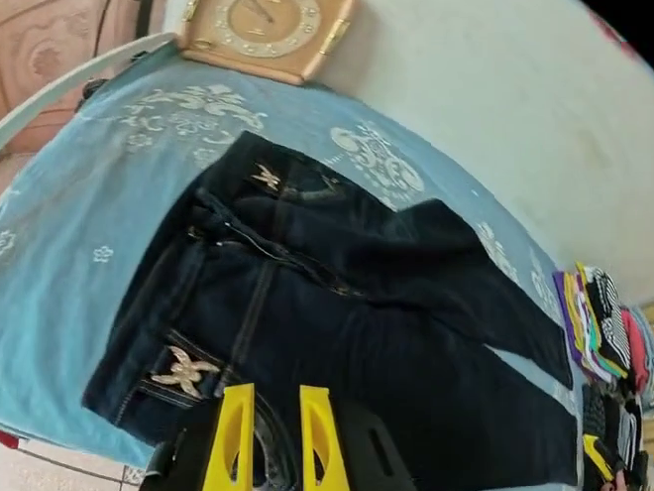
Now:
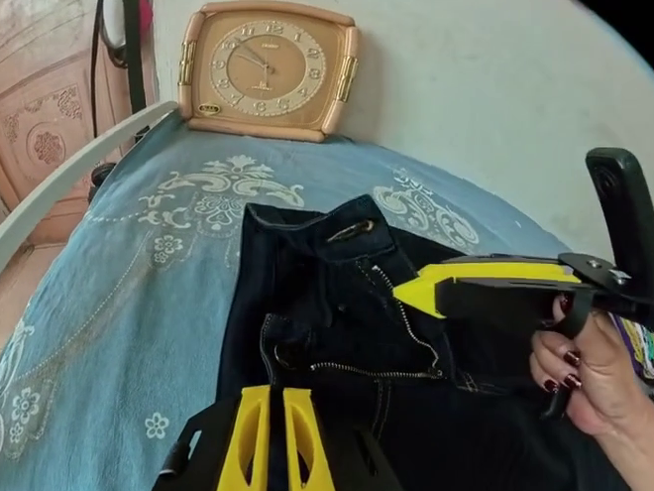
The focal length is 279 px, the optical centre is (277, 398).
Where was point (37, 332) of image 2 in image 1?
[21, 194]
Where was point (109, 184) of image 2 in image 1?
[100, 94]
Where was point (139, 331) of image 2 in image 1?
[103, 194]
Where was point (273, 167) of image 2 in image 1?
[246, 97]
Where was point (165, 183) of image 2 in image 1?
[149, 97]
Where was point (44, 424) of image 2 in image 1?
[15, 253]
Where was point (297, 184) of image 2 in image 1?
[262, 112]
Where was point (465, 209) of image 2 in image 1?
[419, 165]
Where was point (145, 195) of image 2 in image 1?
[129, 104]
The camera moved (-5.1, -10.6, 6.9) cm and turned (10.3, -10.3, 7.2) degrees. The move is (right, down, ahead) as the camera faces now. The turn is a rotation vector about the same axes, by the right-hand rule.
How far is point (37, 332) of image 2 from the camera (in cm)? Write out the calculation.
In image 1: (21, 194)
Lens distortion: too large to triangulate
Depth ≈ 23.3 cm
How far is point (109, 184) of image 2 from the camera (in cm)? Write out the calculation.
In image 1: (100, 94)
Lens distortion: too large to triangulate
Depth ≈ 33.6 cm
